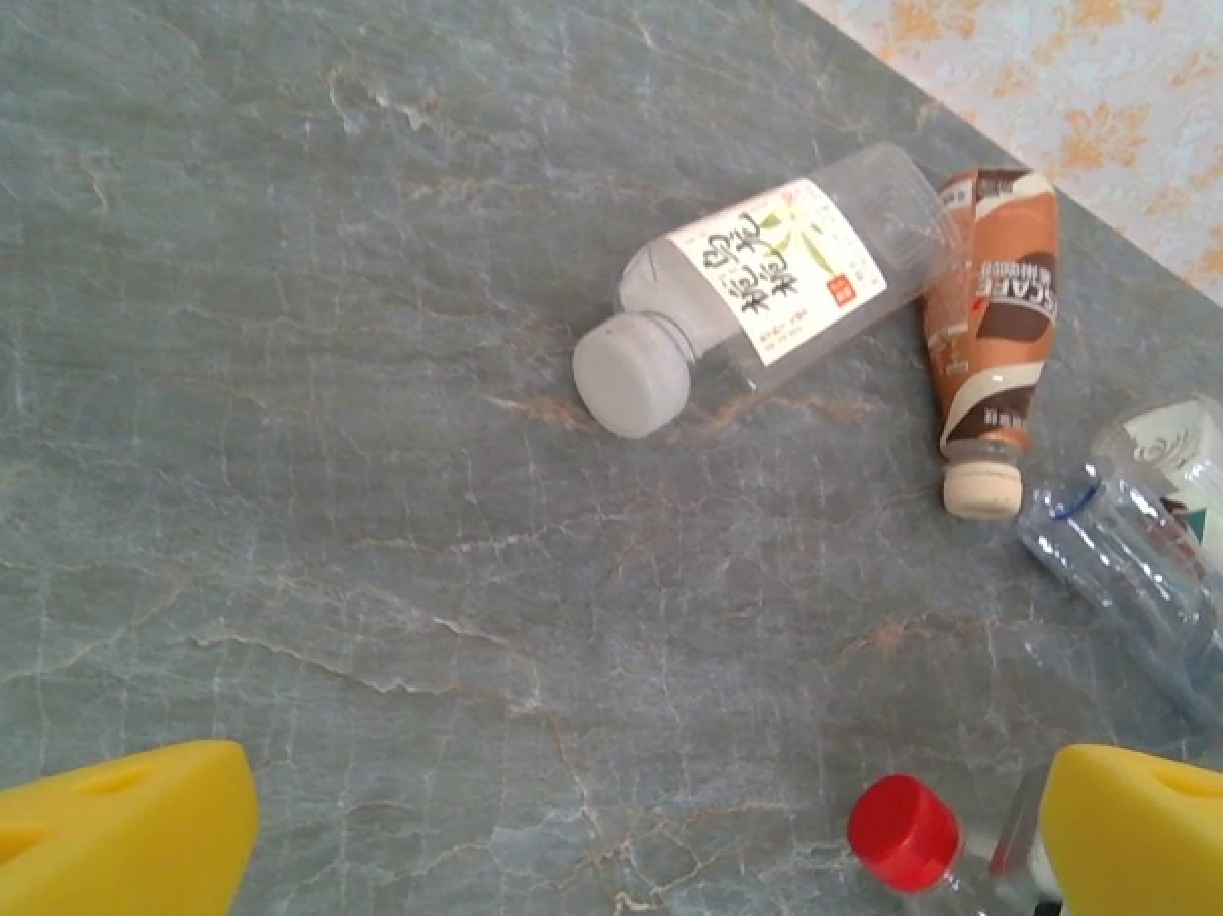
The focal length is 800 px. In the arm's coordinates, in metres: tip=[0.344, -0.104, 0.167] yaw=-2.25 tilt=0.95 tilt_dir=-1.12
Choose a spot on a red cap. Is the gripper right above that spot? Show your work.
Red cap: pixel (904, 834)
Where the gripper would land: (371, 792)
Error right in the picture ≈ 0.153 m
Error up in the picture ≈ -0.014 m
Picture right, in the arm's axes = (cos(yaw), sin(yaw)) = (cos(-2.25), sin(-2.25)) = (-0.628, -0.778)
Picture up, in the arm's axes = (-sin(yaw), cos(yaw)) = (0.778, -0.628)
Move = error right × picture right + error up × picture up = 0.153 × (-0.628, -0.778) + (-0.014) × (0.778, -0.628) = (-0.107, -0.110) m
Goal = tip + move = (0.344, -0.104) + (-0.107, -0.110) = (0.237, -0.214) m
Distance to move = √((-0.107)² + (-0.110)²) = 0.153 m
Lined up (within 0.02 m)? 0.153 ≥ 0.02, so no
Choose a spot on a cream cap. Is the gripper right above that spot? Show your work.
Cream cap: pixel (983, 490)
Where the gripper would land: (371, 792)
Error right in the picture ≈ 0.238 m
Error up in the picture ≈ 0.120 m
Picture right, in the arm's axes = (cos(yaw), sin(yaw)) = (cos(-2.25), sin(-2.25)) = (-0.628, -0.778)
Picture up, in the arm's axes = (-sin(yaw), cos(yaw)) = (0.778, -0.628)
Move = error right × picture right + error up × picture up = 0.238 × (-0.628, -0.778) + 0.120 × (0.778, -0.628) = (-0.056, -0.261) m
Goal = tip + move = (0.344, -0.104) + (-0.056, -0.261) = (0.288, -0.365) m
Distance to move = √((-0.056)² + (-0.261)²) = 0.267 m
Lined up (within 0.02 m)? 0.267 ≥ 0.02, so no
